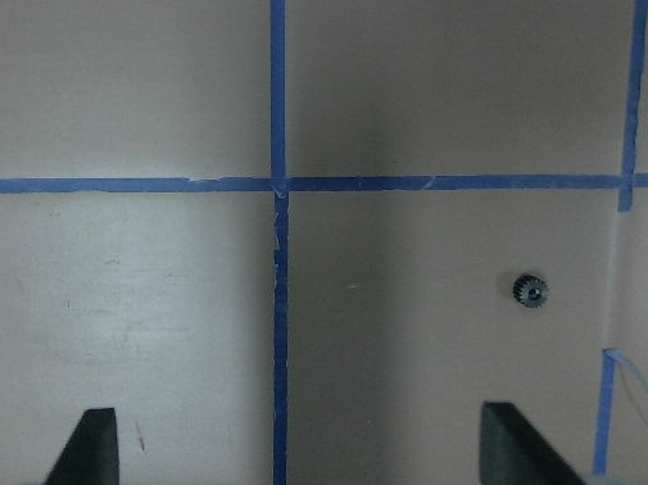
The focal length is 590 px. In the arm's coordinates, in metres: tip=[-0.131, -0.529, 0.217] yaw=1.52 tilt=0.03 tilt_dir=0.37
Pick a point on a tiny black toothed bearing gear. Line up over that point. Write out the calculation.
Tiny black toothed bearing gear: pixel (531, 291)
Going straight down, the gripper lands at: (264, 235)
Error right in the picture: about 0.191 m
Error up in the picture: about -0.045 m
Picture right, in the arm's axes = (cos(yaw), sin(yaw)) = (cos(1.52), sin(1.52)) = (0.051, 0.999)
Picture up, in the arm's axes = (-sin(yaw), cos(yaw)) = (-0.999, 0.051)
Move = error right * picture right + error up * picture up = 0.191 * (0.051, 0.999) + (-0.045) * (-0.999, 0.051) = (0.055, 0.189) m
Target = tip + move = (-0.131, -0.529) + (0.055, 0.189) = (-0.076, -0.340) m
Length of the move = sqrt(0.055^2 + 0.189^2) = 0.197 m
Lined up already (within 0.02 m)? 0.197 >= 0.02, so no
